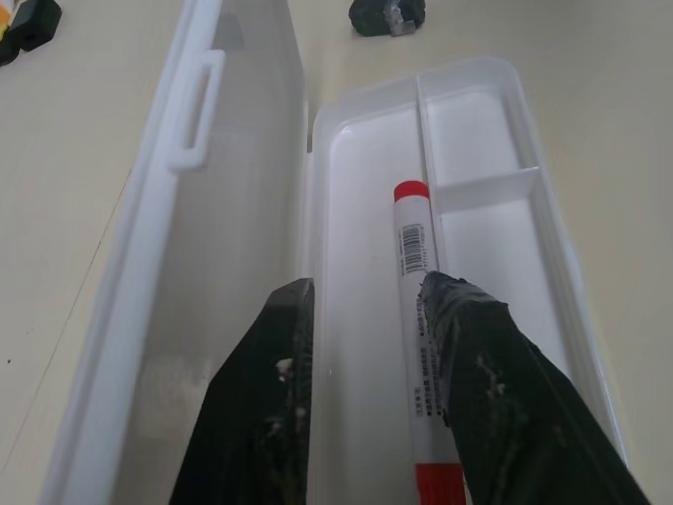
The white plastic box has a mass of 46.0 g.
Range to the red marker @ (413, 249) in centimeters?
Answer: 15.5
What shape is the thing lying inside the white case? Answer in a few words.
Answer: A long, thin cylinder
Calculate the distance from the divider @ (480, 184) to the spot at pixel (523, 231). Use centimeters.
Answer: 2.4
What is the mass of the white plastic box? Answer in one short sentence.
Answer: The white plastic box has a mass of 46.0 g.
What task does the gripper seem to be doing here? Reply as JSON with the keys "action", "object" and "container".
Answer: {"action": "picking up or putting down", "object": "red and white marker", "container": "white plastic case"}
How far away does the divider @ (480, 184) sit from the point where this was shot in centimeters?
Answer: 15.9
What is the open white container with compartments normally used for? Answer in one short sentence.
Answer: It is normally used to store and organise small items such as pens and stationery.
